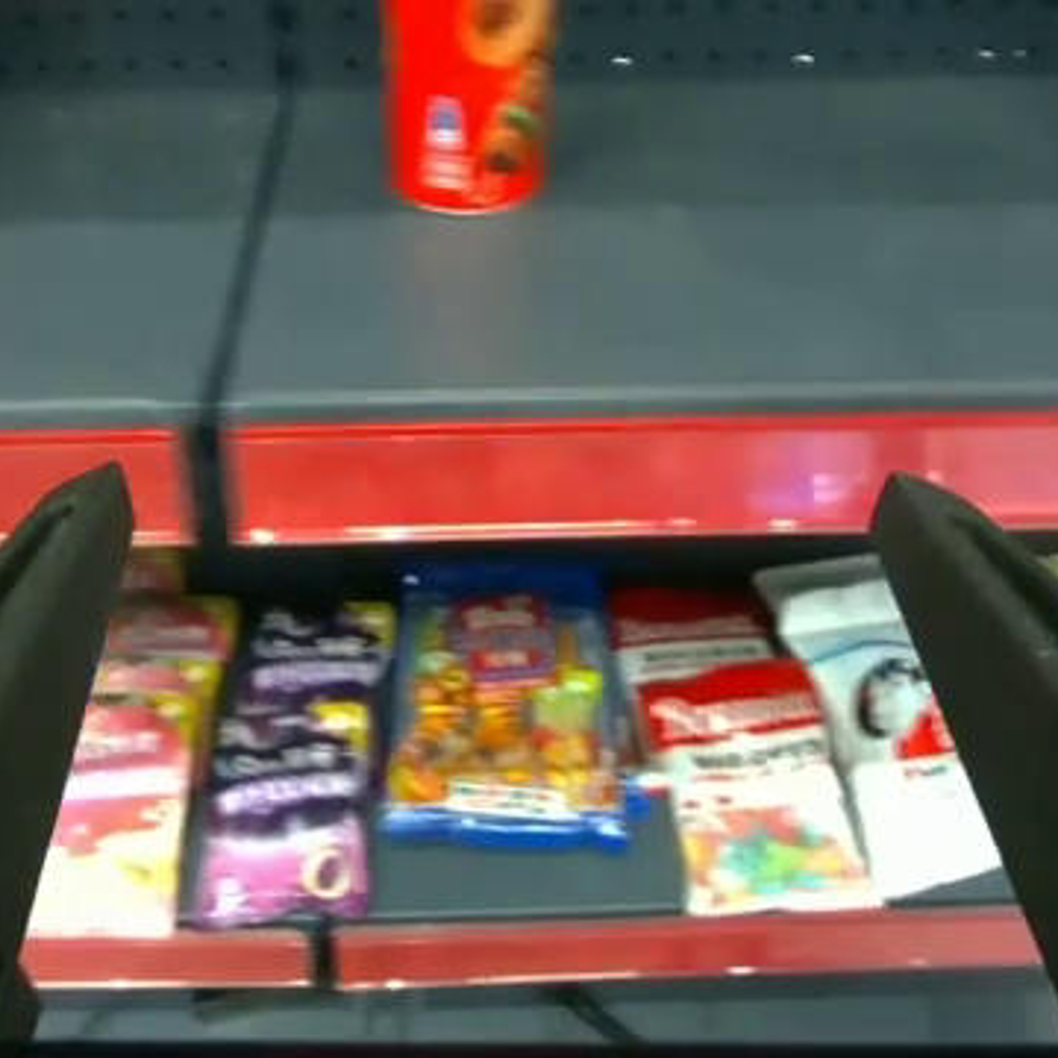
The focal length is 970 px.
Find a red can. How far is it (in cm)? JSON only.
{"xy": [468, 45], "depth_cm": 36.7}
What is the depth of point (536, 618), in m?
0.743
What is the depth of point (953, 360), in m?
0.328
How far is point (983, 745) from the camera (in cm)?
10.1
